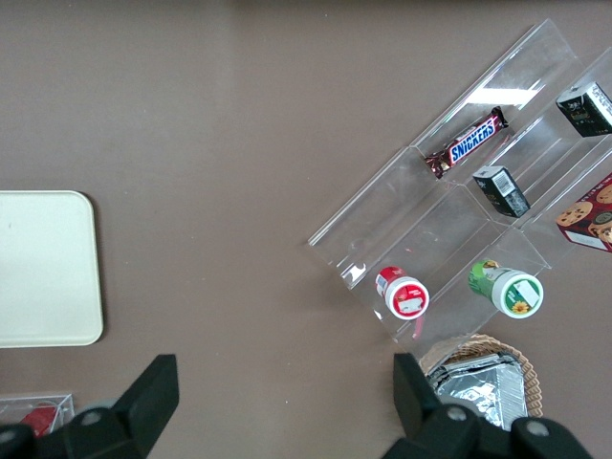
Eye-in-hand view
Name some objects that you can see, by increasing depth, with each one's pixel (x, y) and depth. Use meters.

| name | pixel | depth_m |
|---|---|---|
| white bottle green label | [522, 295] | 0.421 |
| red object | [406, 297] | 0.444 |
| small black box | [496, 183] | 0.478 |
| chocolate bar | [465, 143] | 0.551 |
| clear plastic tray | [432, 229] | 0.629 |

